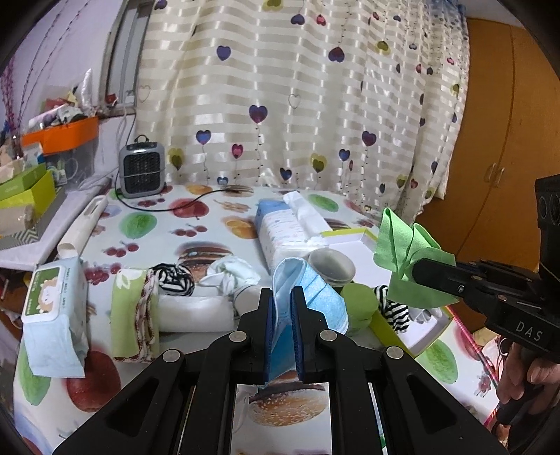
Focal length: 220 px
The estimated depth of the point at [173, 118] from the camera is 516 millimetres.
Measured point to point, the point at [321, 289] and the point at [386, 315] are 199 millimetres apart.
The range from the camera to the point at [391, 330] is 239 millimetres.
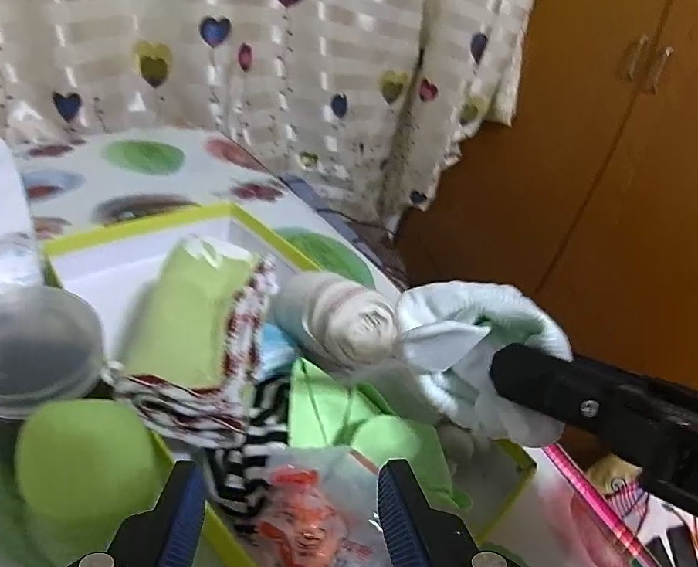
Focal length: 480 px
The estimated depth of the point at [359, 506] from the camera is 174 millimetres.
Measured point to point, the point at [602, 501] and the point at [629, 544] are 37 millimetres apart.
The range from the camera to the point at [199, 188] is 432 millimetres.
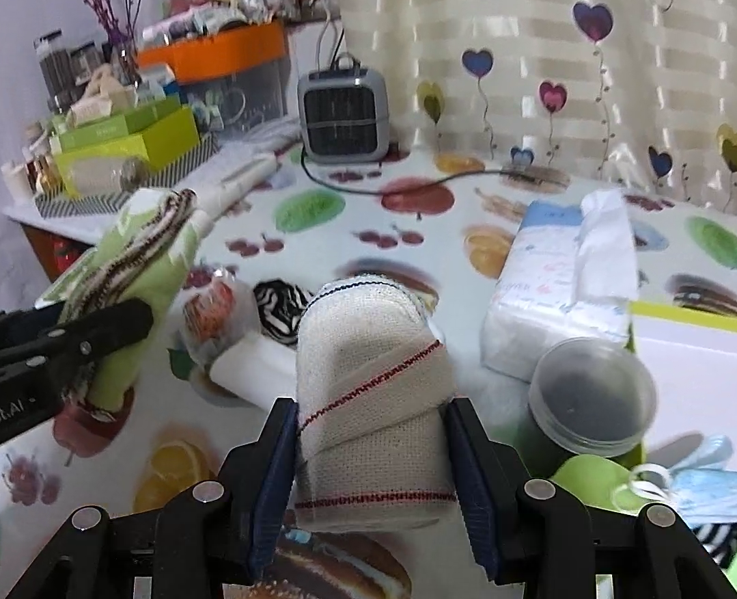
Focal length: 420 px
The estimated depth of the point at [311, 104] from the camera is 512 millimetres.
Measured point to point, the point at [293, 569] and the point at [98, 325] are 154 millimetres apart.
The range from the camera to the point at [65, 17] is 692 millimetres.
